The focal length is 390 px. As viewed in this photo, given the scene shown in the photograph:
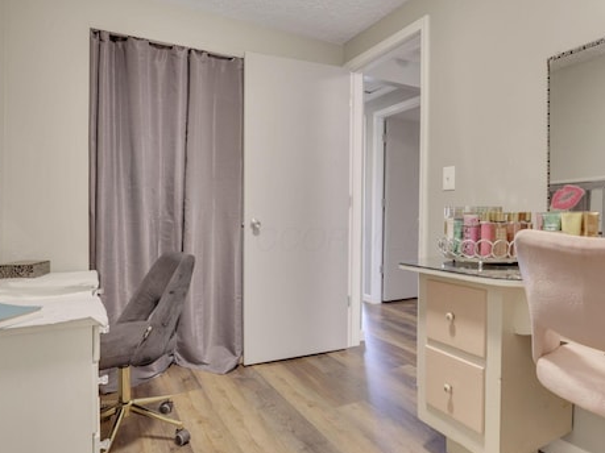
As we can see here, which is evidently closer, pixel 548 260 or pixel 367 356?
pixel 548 260

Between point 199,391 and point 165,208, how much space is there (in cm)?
119

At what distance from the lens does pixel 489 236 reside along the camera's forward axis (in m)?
1.51

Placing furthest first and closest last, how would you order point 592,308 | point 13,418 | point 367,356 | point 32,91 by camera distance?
point 367,356, point 32,91, point 13,418, point 592,308

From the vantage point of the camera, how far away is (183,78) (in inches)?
106

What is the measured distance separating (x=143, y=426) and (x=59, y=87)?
1956mm

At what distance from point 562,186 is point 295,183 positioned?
178cm

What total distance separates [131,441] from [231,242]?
1.35 meters

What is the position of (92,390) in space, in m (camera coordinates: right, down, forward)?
(-0.68, 0.54, 1.32)

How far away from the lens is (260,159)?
109 inches

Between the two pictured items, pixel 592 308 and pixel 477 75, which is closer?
pixel 592 308

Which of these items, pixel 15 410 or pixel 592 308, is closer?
pixel 592 308

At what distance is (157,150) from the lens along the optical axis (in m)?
2.65

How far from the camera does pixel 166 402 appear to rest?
2147 mm

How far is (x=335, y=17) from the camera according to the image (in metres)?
2.74

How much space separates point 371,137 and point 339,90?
1975mm

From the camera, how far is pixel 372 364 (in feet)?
9.01

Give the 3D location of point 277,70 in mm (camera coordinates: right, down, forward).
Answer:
(-166, -1117, 2837)

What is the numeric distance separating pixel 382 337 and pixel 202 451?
201 cm

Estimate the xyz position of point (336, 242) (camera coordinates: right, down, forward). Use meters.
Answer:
(0.28, 0.13, 3.04)

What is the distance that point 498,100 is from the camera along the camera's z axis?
1840 millimetres

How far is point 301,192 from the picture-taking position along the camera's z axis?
292cm

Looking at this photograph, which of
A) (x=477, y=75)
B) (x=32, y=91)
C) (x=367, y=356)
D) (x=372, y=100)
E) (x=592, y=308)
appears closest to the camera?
(x=592, y=308)
